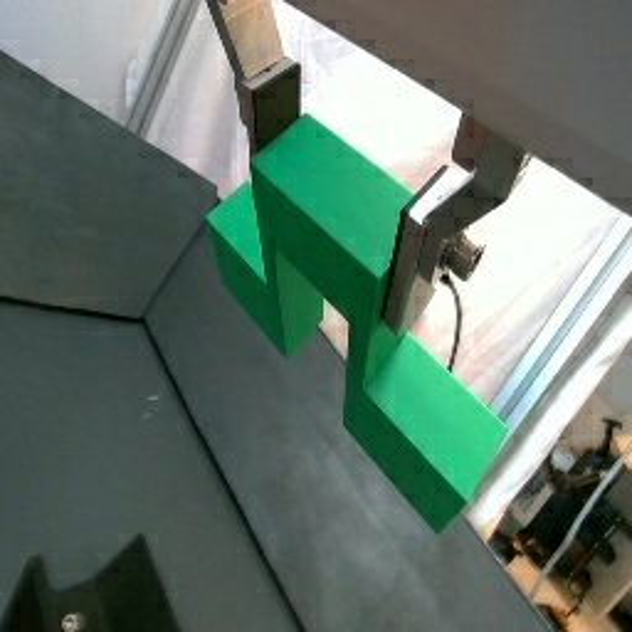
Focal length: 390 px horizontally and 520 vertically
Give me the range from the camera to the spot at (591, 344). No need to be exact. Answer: 0.48 m
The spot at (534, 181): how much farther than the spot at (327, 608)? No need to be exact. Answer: 0.12 m
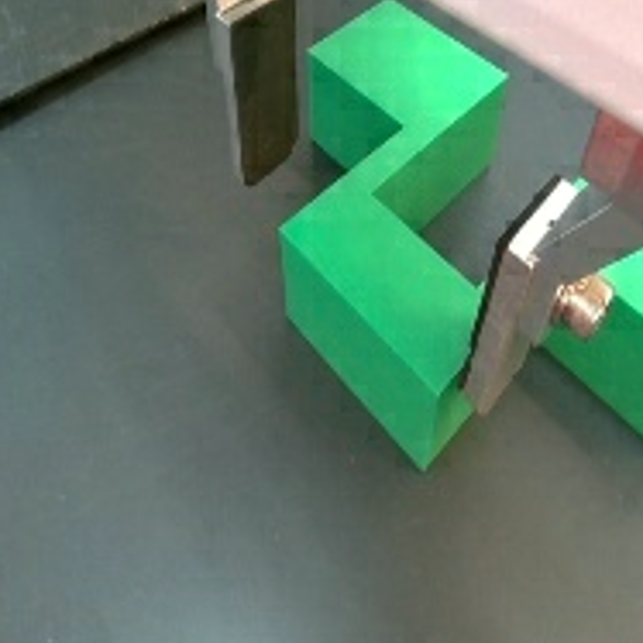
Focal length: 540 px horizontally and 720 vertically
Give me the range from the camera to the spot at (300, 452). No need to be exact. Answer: 0.16 m
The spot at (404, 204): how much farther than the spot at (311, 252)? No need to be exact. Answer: 0.03 m
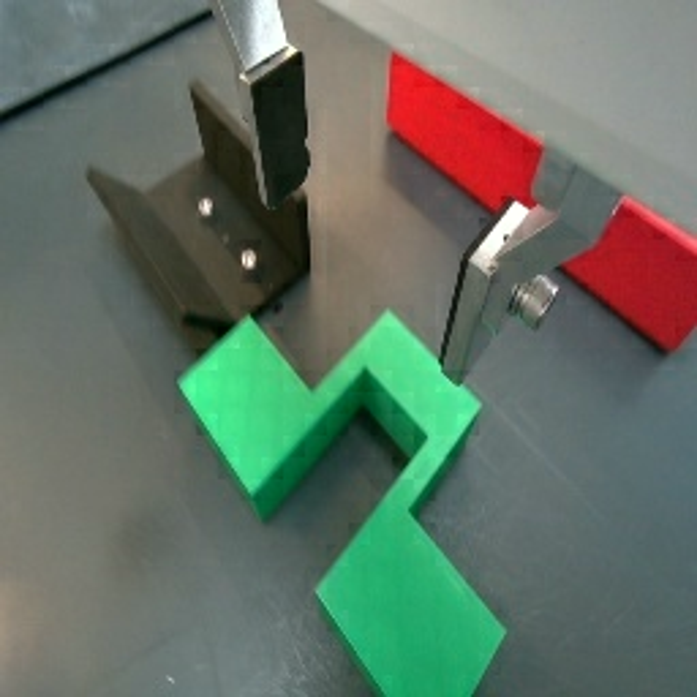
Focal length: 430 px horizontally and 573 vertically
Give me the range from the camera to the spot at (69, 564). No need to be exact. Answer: 0.20 m
